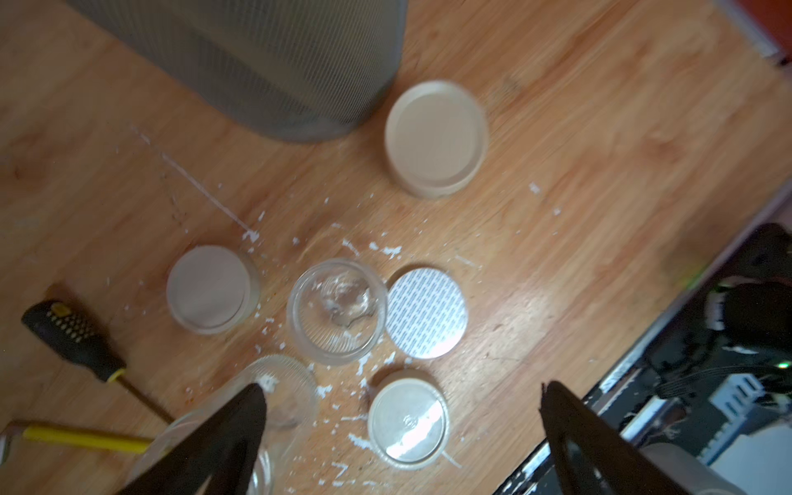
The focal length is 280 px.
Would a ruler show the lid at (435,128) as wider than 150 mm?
no
